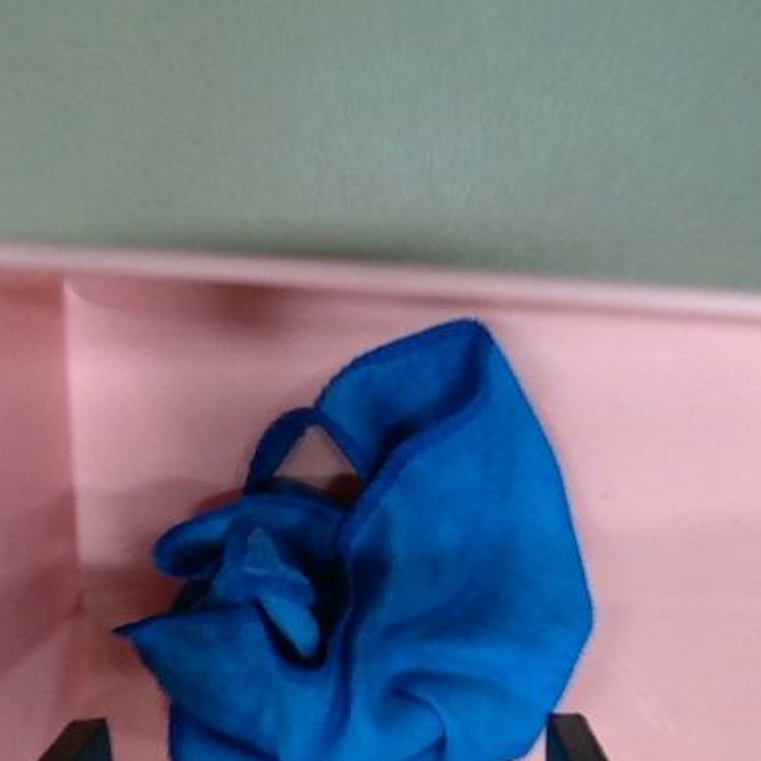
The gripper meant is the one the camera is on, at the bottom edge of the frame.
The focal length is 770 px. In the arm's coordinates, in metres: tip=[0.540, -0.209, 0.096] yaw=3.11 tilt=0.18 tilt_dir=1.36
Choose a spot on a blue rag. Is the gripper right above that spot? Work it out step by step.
Blue rag: pixel (385, 639)
Where the gripper would land: (347, 591)
Error right in the picture ≈ 0.011 m
Error up in the picture ≈ -0.014 m
Picture right, in the arm's axes = (cos(yaw), sin(yaw)) = (cos(3.11), sin(3.11)) = (-1.000, 0.032)
Picture up, in the arm's axes = (-sin(yaw), cos(yaw)) = (-0.032, -1.000)
Move = error right * picture right + error up * picture up = 0.011 * (-1.000, 0.032) + (-0.014) * (-0.032, -1.000) = (-0.011, 0.014) m
Goal = tip + move = (0.540, -0.209) + (-0.011, 0.014) = (0.529, -0.195) m
Distance to move = sqrt((-0.011)^2 + 0.014^2) = 0.018 m
Lined up (within 0.02 m)? 0.018 < 0.02, so yes
